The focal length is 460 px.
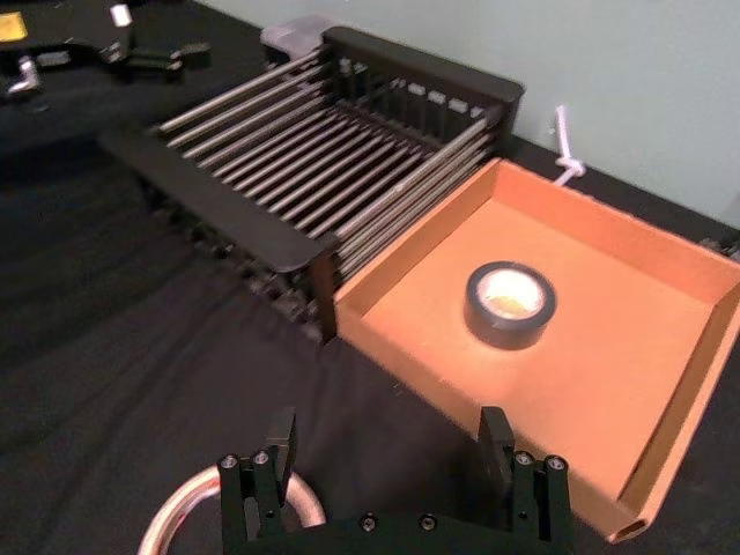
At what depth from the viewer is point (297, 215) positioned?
0.389m

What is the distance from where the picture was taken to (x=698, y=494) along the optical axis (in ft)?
0.798

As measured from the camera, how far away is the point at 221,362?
30.4cm

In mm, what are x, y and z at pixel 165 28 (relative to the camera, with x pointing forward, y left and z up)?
(693, 318, 394)

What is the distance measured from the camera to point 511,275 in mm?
316

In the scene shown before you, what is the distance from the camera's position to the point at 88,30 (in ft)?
1.106

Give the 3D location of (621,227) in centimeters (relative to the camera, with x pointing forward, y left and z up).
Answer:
(33.9, -18.6, 4.3)

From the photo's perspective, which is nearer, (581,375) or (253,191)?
(581,375)

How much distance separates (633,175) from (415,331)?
274 mm

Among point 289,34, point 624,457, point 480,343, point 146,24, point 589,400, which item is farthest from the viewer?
point 146,24

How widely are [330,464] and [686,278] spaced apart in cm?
28.1

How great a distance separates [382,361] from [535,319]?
101 mm

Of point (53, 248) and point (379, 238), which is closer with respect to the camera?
point (379, 238)

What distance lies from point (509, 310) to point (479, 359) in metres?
0.043

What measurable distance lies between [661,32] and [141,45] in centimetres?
65.1

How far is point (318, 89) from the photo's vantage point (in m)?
0.465

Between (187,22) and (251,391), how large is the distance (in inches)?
26.29

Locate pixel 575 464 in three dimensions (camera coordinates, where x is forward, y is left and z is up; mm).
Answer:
(254, -114, -101)

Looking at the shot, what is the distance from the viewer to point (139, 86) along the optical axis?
1.862 feet

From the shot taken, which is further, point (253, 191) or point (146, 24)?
point (146, 24)

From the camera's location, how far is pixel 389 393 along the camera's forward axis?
28.6 centimetres

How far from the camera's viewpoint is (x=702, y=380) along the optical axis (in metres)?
0.246

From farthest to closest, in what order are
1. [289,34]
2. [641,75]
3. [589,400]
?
[289,34] → [641,75] → [589,400]
